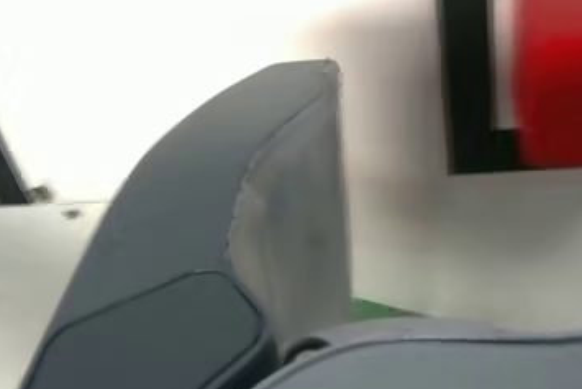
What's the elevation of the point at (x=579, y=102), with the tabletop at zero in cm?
4.5 centimetres
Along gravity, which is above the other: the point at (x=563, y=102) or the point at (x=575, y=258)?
the point at (x=563, y=102)
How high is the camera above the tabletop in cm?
19.5 centimetres
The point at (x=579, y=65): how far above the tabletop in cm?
4.5 centimetres
